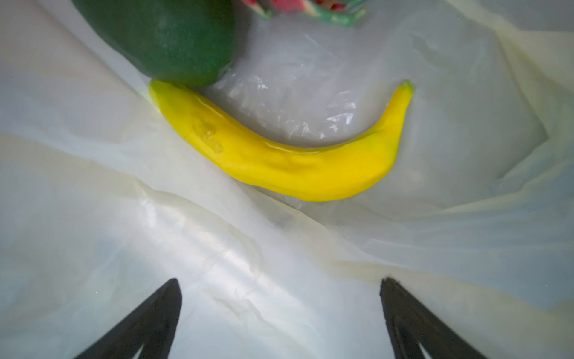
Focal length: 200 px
> Drag the green avocado at x=174, y=38 horizontally toward the nearest side edge of the frame. Which of its sides is at the front, left or right?
Left.
> Which of the banana at x=326, y=173 or the green avocado at x=174, y=38 would a right-to-left scan of the image pass over first?
The banana.
> After mirroring the image top-to-bottom, which would appear higher, the green avocado at x=174, y=38 or the banana at x=326, y=173?
The banana.
